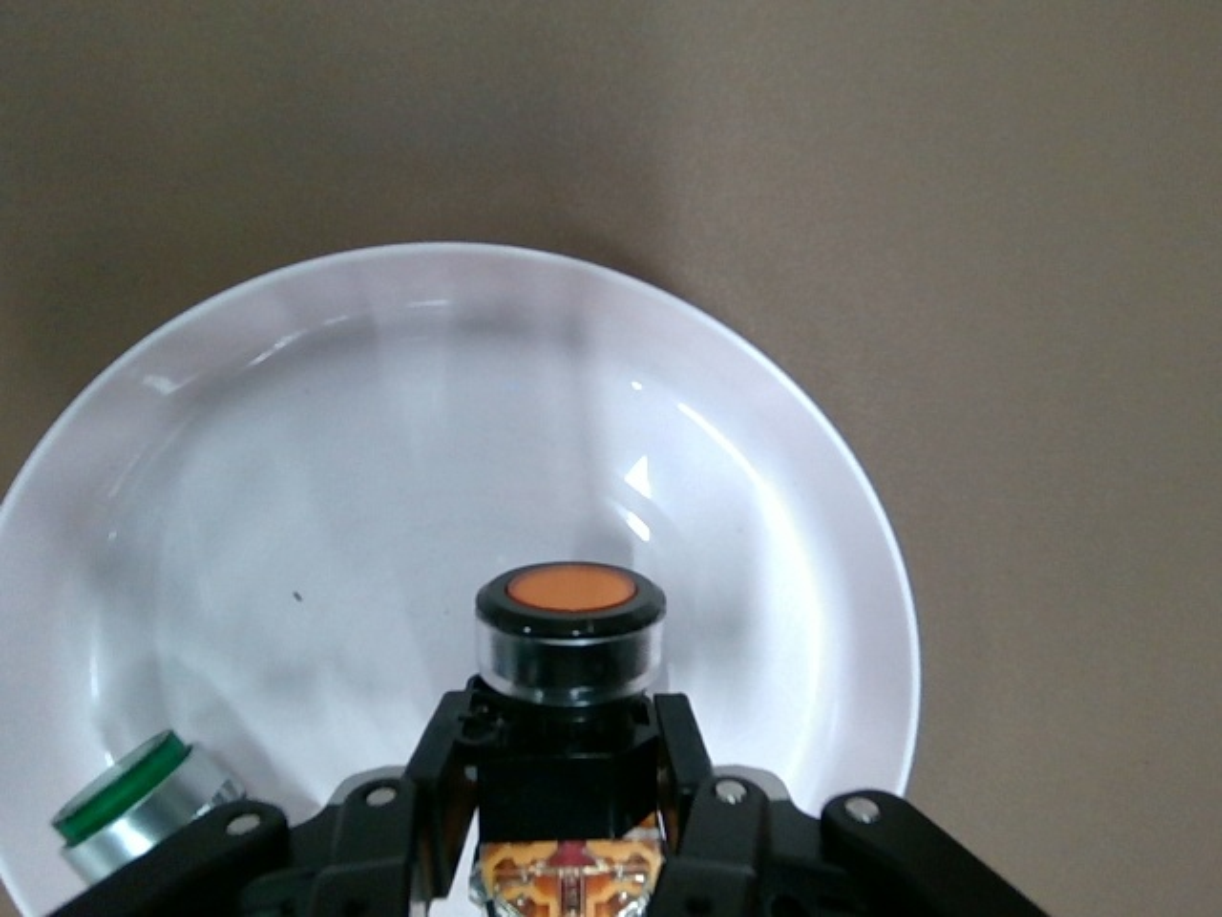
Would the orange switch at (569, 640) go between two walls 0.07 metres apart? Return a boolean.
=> true
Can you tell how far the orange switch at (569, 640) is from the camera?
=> About 12.2 centimetres.
